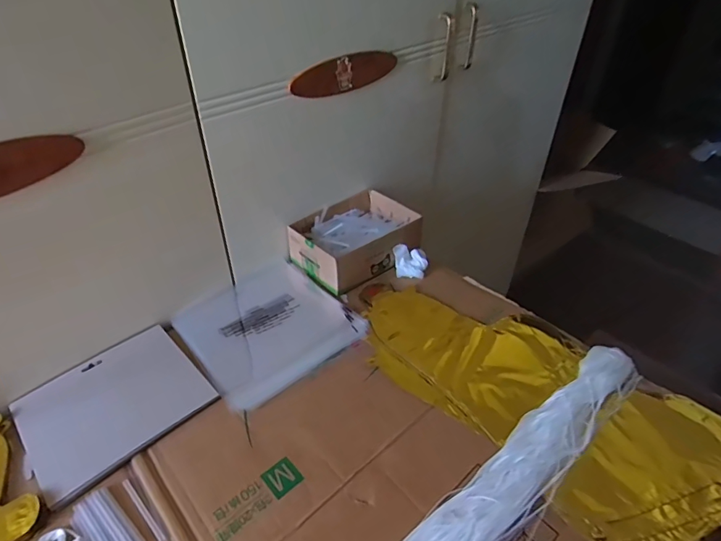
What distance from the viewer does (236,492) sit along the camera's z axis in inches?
17.80

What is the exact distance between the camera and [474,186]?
1.173 metres

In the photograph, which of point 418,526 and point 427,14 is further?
point 427,14

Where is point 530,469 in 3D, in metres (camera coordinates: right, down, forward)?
(0.168, 0.197, 0.461)

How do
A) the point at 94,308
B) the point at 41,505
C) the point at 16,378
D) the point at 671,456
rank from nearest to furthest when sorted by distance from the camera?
the point at 41,505 → the point at 671,456 → the point at 16,378 → the point at 94,308

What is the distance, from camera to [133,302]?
655 millimetres

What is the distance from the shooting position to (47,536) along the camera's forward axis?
0.410m

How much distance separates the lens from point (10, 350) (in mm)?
565

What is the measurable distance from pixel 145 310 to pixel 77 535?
0.319m

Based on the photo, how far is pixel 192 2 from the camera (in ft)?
2.724

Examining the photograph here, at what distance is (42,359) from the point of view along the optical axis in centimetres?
58.9

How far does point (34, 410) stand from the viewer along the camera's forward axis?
1.697 feet

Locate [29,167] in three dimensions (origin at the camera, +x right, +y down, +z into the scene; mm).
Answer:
(-329, -103, 428)

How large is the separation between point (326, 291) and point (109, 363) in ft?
1.045

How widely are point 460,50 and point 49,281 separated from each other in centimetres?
75.9

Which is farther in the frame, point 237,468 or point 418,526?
point 237,468

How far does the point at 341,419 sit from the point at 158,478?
0.669 ft

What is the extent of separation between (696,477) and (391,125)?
678mm

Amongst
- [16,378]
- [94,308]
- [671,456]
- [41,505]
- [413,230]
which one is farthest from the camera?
[413,230]

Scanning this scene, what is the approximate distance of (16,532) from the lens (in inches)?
15.99

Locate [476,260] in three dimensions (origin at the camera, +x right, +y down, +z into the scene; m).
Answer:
(0.325, -0.029, 1.304)

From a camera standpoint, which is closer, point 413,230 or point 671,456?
point 671,456

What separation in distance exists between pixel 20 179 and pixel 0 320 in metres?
0.242
